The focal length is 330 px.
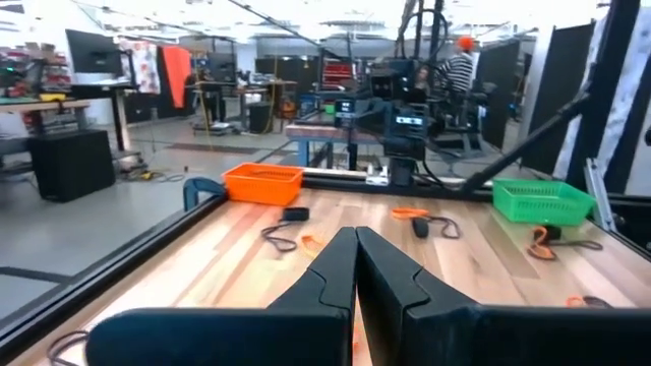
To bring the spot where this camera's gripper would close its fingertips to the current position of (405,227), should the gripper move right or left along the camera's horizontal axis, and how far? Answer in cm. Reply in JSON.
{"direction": "right", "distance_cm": 12.9}

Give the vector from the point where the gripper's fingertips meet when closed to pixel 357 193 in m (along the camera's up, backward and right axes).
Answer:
(0.001, -0.653, 0.059)

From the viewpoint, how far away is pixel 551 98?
344.9 cm

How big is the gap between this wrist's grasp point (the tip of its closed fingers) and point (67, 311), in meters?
0.389

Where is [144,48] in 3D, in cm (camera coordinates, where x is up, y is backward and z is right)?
(176.1, -418.1, -233.8)

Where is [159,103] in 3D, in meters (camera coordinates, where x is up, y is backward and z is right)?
(1.276, -5.060, -2.601)

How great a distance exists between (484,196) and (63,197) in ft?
11.687

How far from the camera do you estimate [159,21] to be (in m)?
4.504

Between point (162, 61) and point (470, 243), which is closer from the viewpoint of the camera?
point (470, 243)

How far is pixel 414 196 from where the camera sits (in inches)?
29.42

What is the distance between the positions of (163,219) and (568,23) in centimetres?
432.4

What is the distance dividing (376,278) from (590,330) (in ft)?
0.147

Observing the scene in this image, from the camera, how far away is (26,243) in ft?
7.449

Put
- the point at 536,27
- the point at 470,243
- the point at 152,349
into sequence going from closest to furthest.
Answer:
1. the point at 152,349
2. the point at 470,243
3. the point at 536,27

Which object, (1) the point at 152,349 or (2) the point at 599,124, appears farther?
(2) the point at 599,124

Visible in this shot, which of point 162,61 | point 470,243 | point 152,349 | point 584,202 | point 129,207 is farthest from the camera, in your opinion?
point 162,61

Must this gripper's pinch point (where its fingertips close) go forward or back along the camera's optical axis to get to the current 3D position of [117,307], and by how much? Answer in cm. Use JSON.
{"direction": "forward", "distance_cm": 25.5}

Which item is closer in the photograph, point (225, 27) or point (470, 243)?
point (470, 243)

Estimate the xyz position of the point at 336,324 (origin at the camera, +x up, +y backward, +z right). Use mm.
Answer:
(-15, -35, 1)

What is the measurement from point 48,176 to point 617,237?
12.636ft

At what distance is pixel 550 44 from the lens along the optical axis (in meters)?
3.401

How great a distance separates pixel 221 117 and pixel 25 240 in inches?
131.03

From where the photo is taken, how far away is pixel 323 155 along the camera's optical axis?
2.877m

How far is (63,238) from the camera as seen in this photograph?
235.0cm

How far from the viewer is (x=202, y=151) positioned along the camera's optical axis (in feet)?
15.379

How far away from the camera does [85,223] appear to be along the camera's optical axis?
261.9cm

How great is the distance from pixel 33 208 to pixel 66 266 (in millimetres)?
1315
